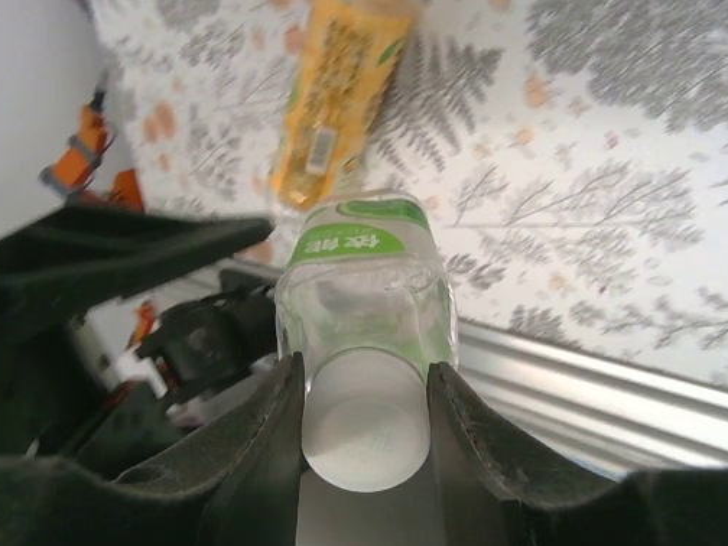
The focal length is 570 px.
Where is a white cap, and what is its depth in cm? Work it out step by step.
Location: (364, 421)
Endpoints: (366, 348), (366, 491)
Size in pixels = 491 - 348 = 143 px
Physical size ≈ 3.5 cm
Distance = focal length * physical size / size in pixels = 570 * 3.5 / 143 = 14.0 cm
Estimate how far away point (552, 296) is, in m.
0.38
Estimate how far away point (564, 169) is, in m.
0.34
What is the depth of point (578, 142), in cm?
32.8
